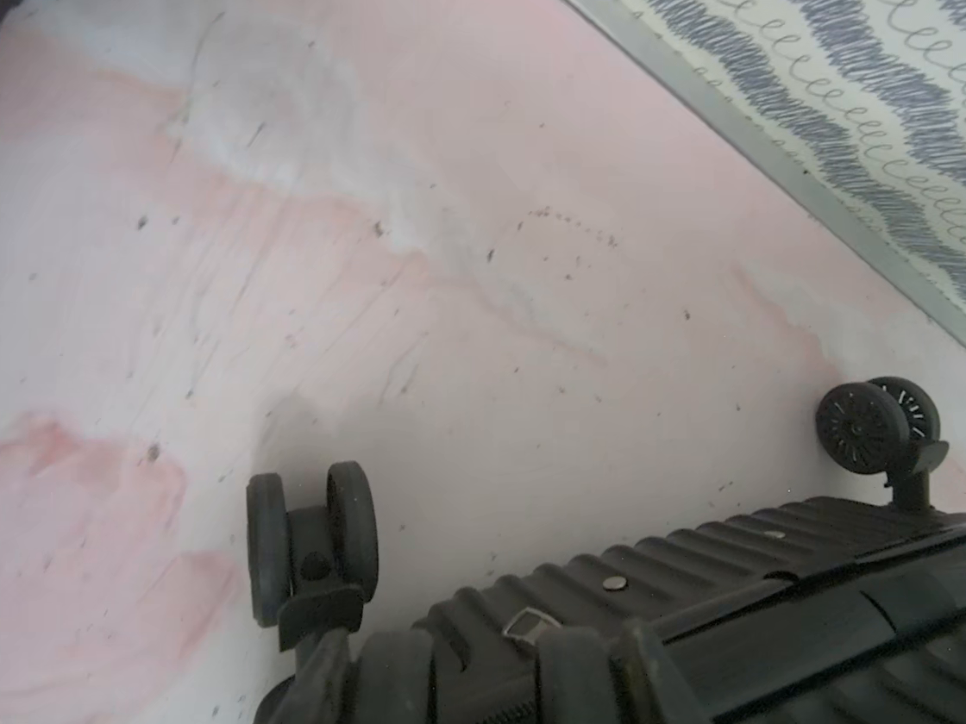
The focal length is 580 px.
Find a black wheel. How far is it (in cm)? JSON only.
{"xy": [862, 426], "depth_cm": 33.2}
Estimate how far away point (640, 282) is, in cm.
32.0
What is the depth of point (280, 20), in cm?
25.1
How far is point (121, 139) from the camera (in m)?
0.23
